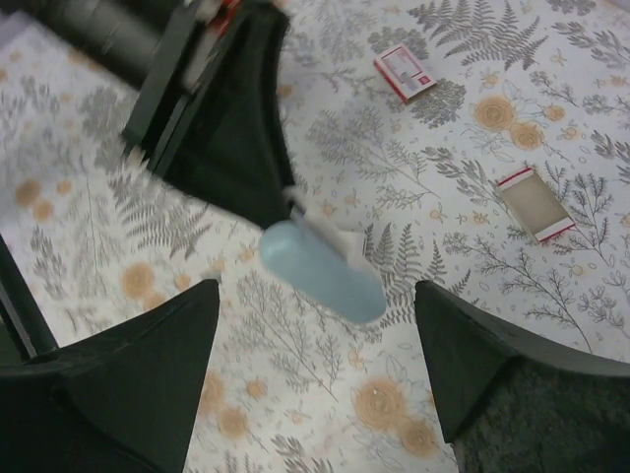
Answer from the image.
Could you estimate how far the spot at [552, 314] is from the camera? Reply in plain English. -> Depth: 33.9 centimetres.
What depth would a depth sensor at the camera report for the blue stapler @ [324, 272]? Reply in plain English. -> It's 22.0 centimetres away.
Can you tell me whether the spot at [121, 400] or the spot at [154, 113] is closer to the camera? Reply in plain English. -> The spot at [121, 400] sits closer.
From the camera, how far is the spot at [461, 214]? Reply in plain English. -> The camera is 38.0 centimetres from the spot at [461, 214].
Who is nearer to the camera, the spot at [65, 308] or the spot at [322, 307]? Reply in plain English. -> the spot at [322, 307]
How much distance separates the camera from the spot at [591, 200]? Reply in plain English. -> About 35.9 centimetres from the camera.
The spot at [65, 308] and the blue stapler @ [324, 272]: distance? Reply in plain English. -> Roughly 37.1 centimetres.
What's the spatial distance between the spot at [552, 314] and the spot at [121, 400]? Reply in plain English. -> Just about 36.2 centimetres.
